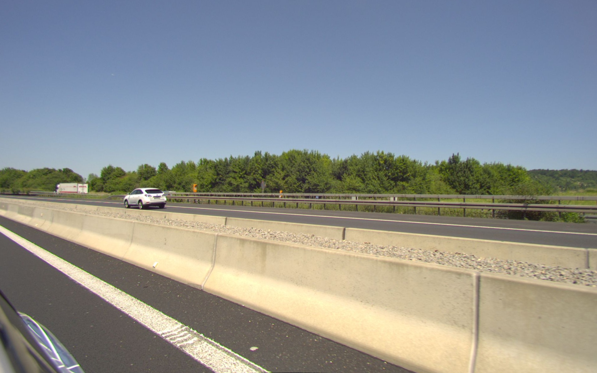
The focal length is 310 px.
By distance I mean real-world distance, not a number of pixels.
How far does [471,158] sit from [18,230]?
77.5m

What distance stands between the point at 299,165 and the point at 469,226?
199ft

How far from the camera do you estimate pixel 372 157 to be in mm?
68638

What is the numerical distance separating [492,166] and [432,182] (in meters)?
13.6

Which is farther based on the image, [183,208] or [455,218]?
[183,208]

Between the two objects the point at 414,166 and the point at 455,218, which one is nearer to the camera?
the point at 455,218

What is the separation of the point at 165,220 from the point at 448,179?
66.6 m

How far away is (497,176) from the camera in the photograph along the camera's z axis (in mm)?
65309

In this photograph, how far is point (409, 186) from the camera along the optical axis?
214 feet

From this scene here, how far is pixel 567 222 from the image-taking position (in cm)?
1333

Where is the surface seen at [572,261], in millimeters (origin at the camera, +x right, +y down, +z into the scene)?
(3456, 920, 3846)

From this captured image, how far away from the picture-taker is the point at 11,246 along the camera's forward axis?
8503mm

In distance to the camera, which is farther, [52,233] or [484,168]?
[484,168]

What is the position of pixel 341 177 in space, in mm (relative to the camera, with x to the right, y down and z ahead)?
(10738, -1787, 70311)

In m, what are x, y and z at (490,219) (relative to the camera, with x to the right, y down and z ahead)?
(9.29, 1.57, 14.69)

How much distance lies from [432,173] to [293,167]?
105ft

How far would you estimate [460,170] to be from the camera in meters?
64.6

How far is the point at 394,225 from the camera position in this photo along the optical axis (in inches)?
506

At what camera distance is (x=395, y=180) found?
6901 centimetres

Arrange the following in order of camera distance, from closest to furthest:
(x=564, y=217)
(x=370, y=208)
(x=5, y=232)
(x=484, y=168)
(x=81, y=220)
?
(x=81, y=220), (x=5, y=232), (x=564, y=217), (x=370, y=208), (x=484, y=168)

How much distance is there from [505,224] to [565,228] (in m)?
1.85

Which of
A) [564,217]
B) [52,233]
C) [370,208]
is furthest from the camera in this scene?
[370,208]

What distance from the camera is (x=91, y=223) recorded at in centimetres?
843
